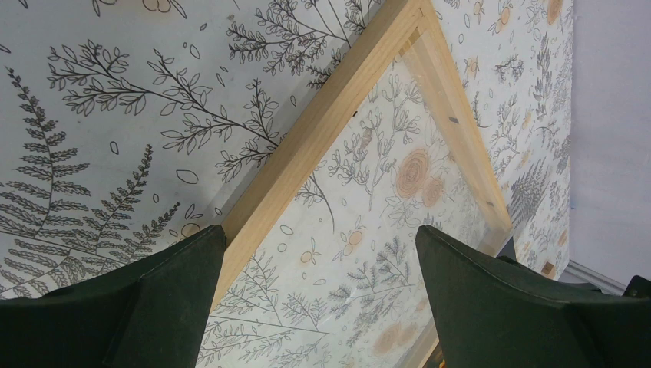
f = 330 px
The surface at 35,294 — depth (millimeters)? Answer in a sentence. The surface at 35,294 is at a depth of 121 mm.
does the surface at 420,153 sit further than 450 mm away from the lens No.
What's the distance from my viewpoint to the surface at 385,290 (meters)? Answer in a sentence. The camera sees the surface at 385,290 at a depth of 0.288 m.
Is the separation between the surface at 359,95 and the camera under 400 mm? Yes.
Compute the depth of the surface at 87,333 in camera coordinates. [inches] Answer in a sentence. The surface at 87,333 appears at a camera distance of 2.5 in.
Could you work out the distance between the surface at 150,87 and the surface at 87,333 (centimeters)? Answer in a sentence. Measured point to point, the surface at 150,87 and the surface at 87,333 are 8.8 cm apart.
